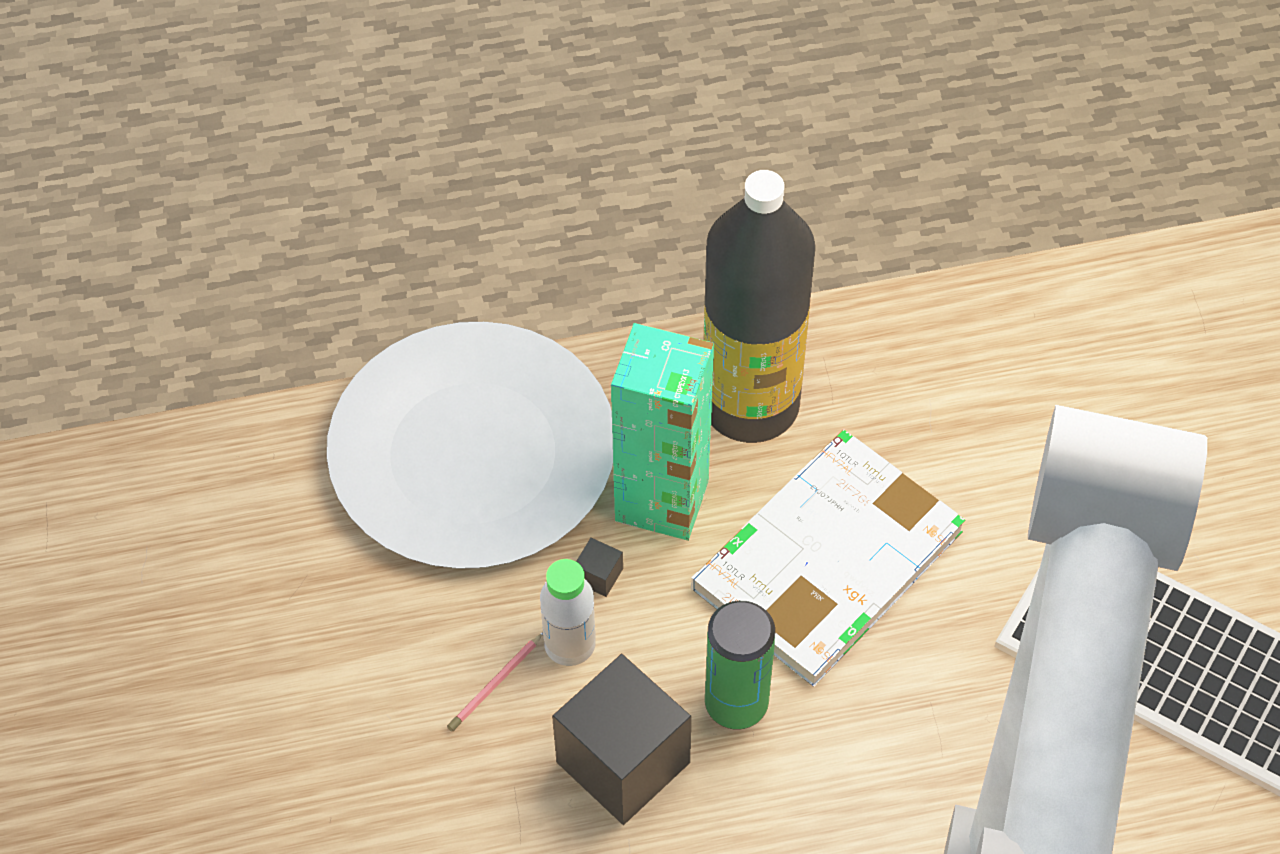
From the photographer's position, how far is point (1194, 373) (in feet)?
6.797

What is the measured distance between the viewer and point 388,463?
2.022 m

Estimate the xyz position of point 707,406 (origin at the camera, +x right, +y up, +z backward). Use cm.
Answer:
(5.5, 1.7, -188.7)

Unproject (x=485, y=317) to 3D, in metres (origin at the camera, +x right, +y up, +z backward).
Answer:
(-0.195, 0.138, -2.920)

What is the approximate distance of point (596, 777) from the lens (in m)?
1.816

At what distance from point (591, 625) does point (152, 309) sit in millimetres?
1233

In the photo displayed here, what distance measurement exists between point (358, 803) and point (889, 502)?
51.4cm

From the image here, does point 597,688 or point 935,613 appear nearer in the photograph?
point 597,688

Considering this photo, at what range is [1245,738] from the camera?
1866 millimetres

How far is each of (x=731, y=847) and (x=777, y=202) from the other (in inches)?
20.13

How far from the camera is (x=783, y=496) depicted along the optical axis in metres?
1.983

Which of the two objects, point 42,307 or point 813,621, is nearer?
point 813,621

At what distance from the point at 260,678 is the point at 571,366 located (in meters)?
0.390

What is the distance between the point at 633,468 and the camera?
190.8cm

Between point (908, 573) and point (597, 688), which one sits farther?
point (908, 573)

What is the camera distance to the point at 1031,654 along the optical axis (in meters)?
1.487

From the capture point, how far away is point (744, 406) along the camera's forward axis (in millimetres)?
1987
